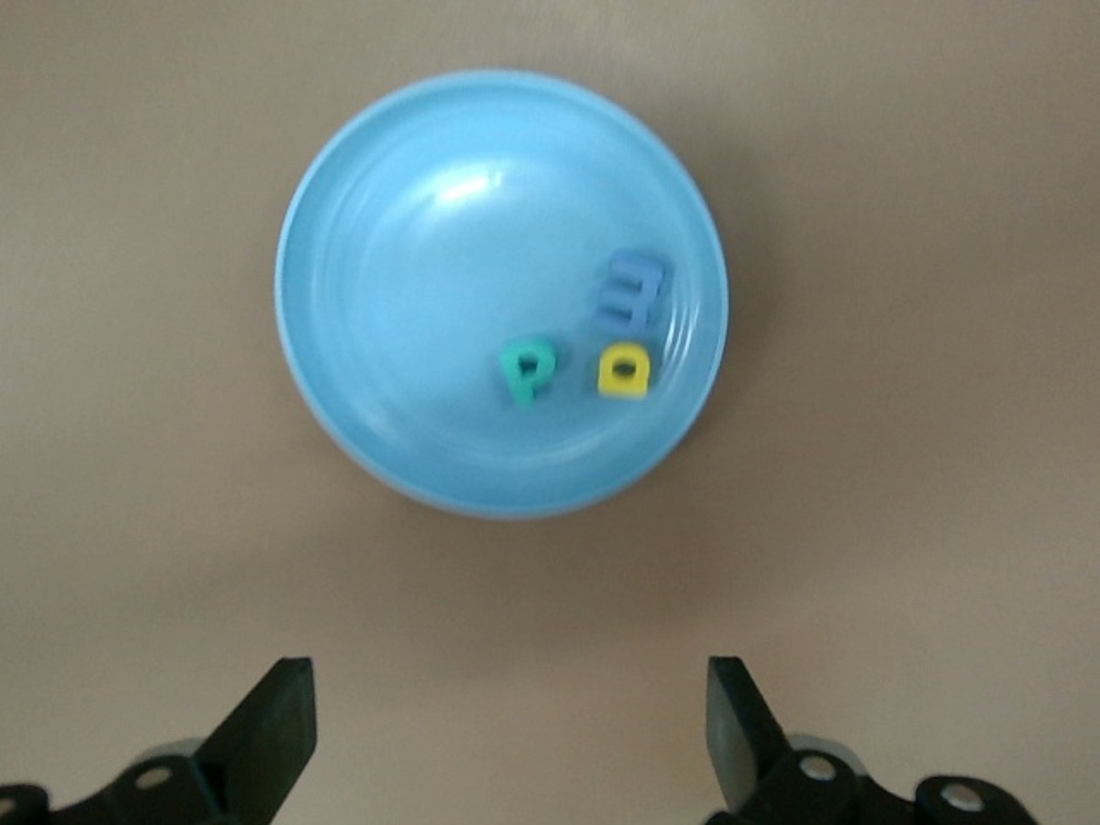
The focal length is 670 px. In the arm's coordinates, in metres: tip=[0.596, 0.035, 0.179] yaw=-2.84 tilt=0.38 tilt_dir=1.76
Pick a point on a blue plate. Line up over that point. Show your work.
Blue plate: at (456, 227)
Going straight down, the gripper lands at: (549, 383)
Error right in the image ≈ -0.040 m
Error up in the image ≈ 0.074 m
Image right, in the arm's axes = (cos(yaw), sin(yaw)) = (cos(-2.84), sin(-2.84)) = (-0.955, -0.297)
Image up, in the arm's axes = (-sin(yaw), cos(yaw)) = (0.297, -0.955)
Move = error right × image right + error up × image up = -0.040 × (-0.955, -0.297) + 0.074 × (0.297, -0.955) = (0.060, -0.059) m
Goal = tip + move = (0.596, 0.035) + (0.060, -0.059) = (0.656, -0.024) m
Length of the move = √(0.060² + (-0.059)²) = 0.084 m
Lined up to begin with (within 0.02 m)? 0.084 ≥ 0.02, so no
